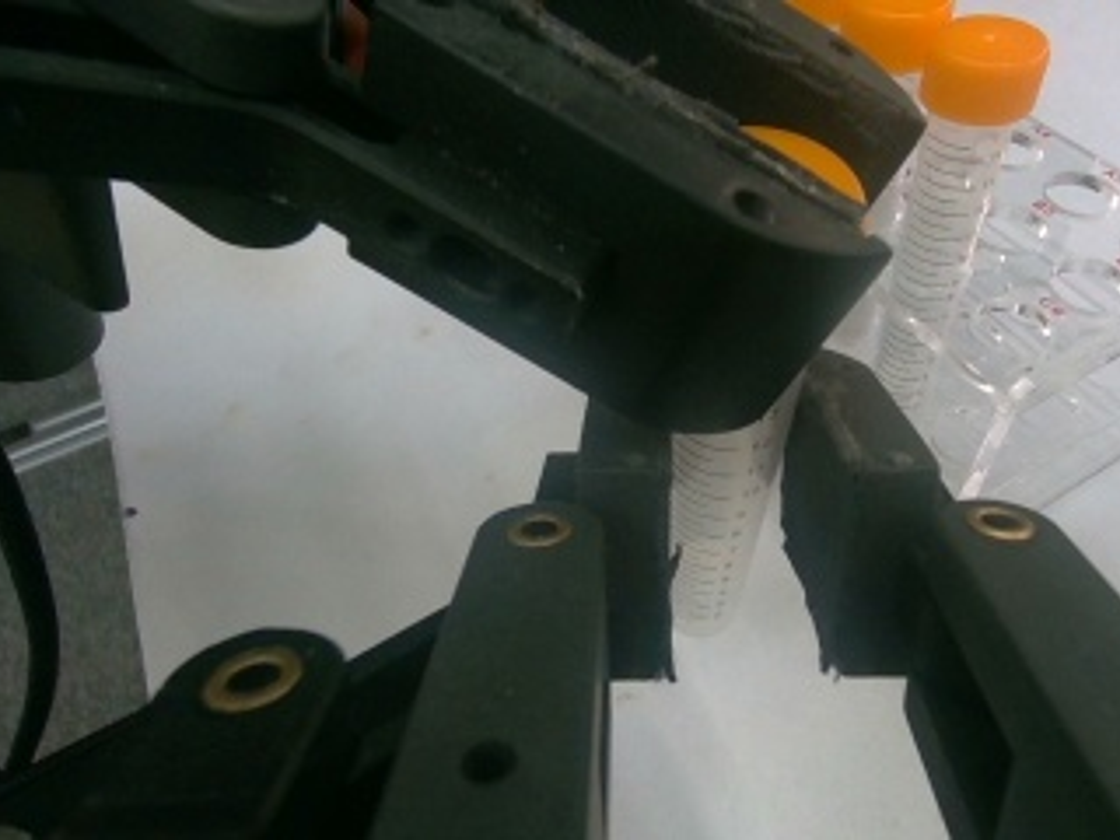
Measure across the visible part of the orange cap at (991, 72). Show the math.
Physical size ≈ 1.9 cm
Endpoints: (933, 52), (1036, 87)
Apparent size = √((1036 - 933)² + (87 - 52)²) = 109 px
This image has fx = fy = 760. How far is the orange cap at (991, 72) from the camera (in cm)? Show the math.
Depth = focal length × physical size / apparent size = 760 × 1.9 / 109 = 13.2 cm
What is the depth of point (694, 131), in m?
0.074
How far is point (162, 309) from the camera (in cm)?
27.8
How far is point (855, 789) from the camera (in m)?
0.171
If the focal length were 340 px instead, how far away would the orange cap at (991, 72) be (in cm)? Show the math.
Depth = focal length × physical size / apparent size = 340 × 1.9 / 109 = 5.9 cm
